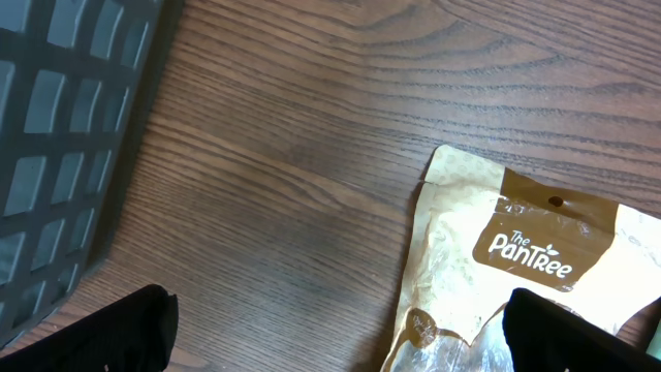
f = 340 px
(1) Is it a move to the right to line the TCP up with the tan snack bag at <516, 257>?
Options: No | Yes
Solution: Yes
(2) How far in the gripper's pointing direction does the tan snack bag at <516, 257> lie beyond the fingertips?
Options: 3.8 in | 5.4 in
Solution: 3.8 in
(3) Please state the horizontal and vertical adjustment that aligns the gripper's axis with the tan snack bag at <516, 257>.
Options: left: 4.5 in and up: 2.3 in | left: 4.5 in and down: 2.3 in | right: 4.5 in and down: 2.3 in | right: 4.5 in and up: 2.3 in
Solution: right: 4.5 in and down: 2.3 in
